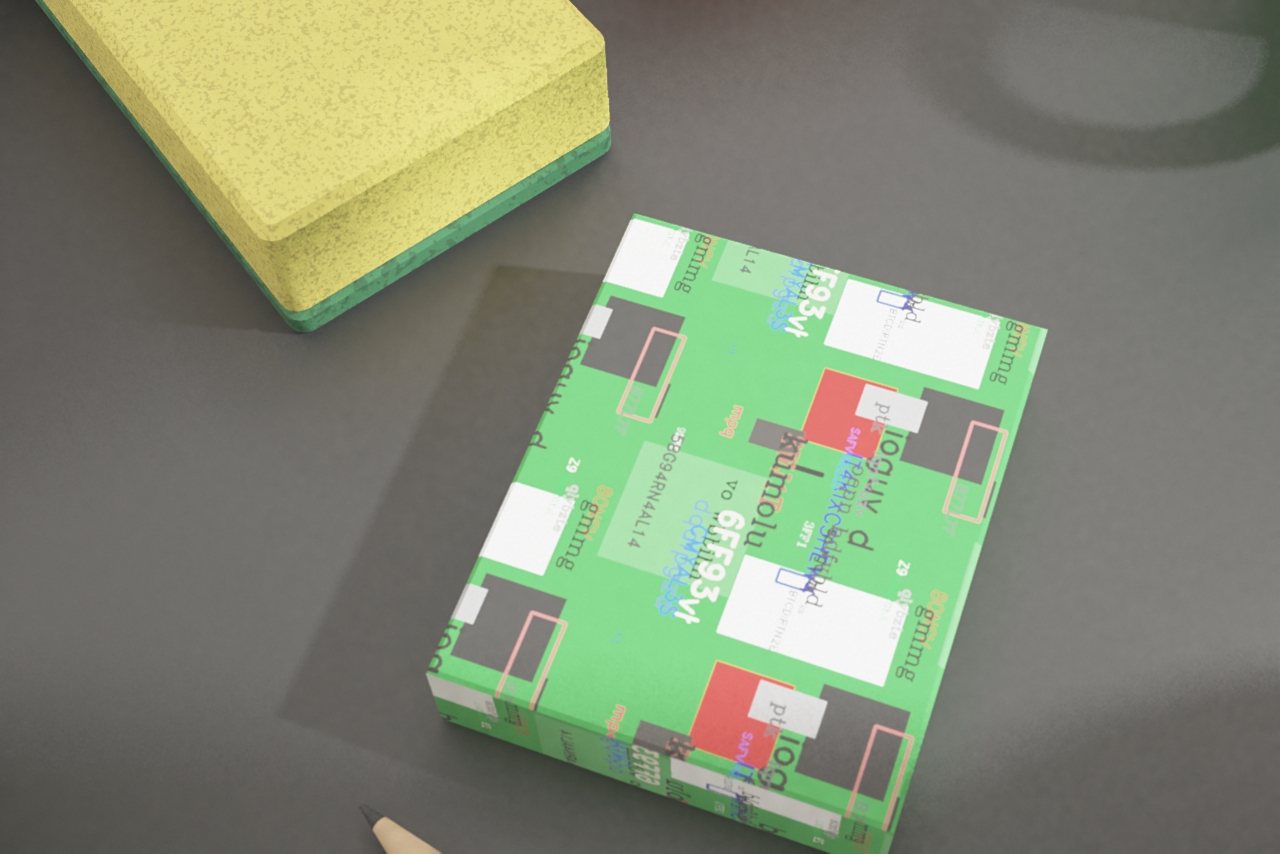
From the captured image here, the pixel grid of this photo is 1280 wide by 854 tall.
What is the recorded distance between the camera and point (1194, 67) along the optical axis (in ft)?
1.18

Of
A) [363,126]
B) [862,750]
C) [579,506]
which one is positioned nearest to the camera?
[862,750]

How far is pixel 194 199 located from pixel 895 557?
0.501 ft

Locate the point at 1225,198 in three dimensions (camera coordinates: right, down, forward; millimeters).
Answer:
(111, -43, 344)

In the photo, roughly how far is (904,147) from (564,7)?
7.2 centimetres

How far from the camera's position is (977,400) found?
0.30 meters

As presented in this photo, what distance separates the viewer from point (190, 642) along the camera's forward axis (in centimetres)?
30.5

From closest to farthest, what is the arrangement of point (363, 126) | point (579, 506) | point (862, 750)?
point (862, 750)
point (579, 506)
point (363, 126)

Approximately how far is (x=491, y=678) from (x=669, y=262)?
0.268 ft

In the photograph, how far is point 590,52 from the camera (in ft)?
1.07

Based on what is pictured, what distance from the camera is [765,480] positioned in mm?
293

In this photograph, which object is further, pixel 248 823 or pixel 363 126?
pixel 363 126

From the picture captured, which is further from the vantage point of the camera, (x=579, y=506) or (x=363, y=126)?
(x=363, y=126)

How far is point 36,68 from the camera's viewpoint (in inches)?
14.52

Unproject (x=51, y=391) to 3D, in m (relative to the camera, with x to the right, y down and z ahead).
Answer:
(-0.107, -0.006, 0.330)

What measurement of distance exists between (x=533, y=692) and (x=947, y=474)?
0.07 metres

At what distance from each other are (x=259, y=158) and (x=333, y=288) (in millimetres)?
27

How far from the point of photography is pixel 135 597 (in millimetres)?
310

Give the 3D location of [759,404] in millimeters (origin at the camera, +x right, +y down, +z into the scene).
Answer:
(20, -4, 300)

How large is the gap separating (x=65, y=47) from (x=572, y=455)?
0.15 meters

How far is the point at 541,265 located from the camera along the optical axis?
0.34m

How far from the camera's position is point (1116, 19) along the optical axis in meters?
0.37
